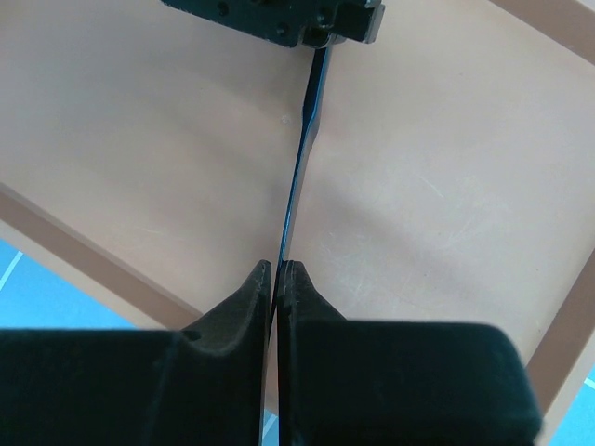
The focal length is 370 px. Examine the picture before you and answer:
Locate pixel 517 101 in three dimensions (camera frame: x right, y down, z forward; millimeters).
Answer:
(106, -61, 176)

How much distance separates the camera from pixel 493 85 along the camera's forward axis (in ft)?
0.579

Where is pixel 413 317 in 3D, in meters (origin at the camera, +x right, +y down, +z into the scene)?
(0.055, 0.044, 0.176)

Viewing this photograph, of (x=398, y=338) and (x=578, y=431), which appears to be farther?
(x=578, y=431)

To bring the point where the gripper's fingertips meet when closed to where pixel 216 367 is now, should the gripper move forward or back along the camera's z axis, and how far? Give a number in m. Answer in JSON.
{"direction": "back", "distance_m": 0.107}

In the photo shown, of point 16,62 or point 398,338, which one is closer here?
point 398,338

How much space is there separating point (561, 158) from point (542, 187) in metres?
0.017

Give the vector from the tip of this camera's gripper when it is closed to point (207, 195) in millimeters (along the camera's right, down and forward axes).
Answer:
(-36, -32, 29)

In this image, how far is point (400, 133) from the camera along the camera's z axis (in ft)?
0.581

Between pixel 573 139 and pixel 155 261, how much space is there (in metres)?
0.211

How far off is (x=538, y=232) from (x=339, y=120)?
0.110 meters

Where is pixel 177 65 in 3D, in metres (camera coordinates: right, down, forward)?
(-0.060, -0.080, 0.181)

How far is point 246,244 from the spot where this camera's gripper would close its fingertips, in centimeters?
3.4

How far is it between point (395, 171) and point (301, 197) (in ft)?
0.155

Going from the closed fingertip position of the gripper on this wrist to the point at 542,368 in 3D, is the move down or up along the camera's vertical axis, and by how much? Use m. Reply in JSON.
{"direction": "down", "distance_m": 0.048}

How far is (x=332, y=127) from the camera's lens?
178 mm

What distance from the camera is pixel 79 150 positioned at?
0.181 metres

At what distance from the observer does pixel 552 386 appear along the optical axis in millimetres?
158

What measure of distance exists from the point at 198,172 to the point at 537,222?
16.6 cm

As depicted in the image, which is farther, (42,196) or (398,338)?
(42,196)

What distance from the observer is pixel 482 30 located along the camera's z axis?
0.177 m

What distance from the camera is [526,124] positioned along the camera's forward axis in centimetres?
17.5

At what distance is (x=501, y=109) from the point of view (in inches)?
6.93

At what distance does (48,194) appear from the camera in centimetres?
18.1

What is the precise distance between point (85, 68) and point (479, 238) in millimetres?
212
